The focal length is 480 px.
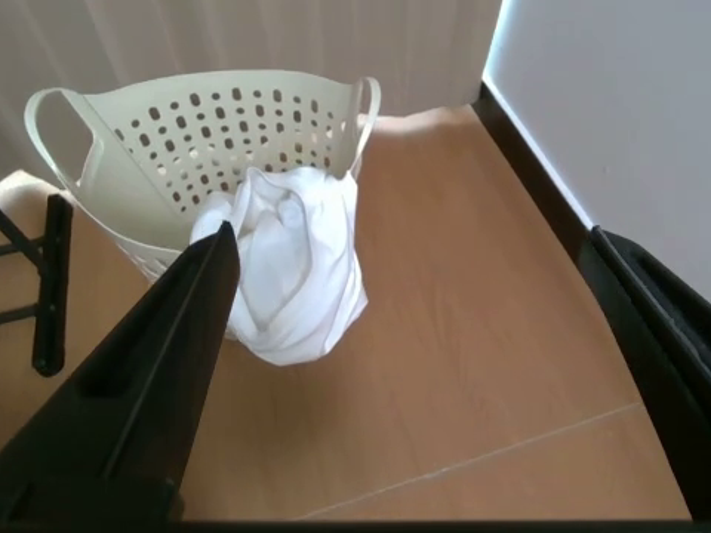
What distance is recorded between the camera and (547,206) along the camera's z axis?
985 millimetres

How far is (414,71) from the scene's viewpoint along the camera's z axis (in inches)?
40.84

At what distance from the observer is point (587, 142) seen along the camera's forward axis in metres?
0.841

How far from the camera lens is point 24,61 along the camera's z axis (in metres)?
0.820

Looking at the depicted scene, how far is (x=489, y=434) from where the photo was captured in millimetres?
744

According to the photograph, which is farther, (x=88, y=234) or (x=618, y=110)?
(x=88, y=234)

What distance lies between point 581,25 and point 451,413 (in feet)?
2.227

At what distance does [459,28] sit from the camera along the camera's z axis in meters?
0.988

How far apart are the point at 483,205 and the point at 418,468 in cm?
56.2

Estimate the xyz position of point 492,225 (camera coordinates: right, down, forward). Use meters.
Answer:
(0.286, -0.084, 0.987)

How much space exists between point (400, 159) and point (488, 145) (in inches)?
8.48

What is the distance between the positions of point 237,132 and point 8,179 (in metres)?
0.558

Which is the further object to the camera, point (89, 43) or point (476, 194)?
point (476, 194)

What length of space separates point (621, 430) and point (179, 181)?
852 mm

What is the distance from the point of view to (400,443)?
74.2 centimetres

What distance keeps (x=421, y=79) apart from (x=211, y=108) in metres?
0.487

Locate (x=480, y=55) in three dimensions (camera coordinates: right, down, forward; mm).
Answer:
(284, -476, 1069)

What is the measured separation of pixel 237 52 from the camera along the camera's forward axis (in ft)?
2.864

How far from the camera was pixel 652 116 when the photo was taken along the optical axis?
27.15 inches

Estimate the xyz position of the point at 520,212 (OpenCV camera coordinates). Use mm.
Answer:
(353, -115, 1006)

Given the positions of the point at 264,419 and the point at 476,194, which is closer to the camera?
the point at 264,419
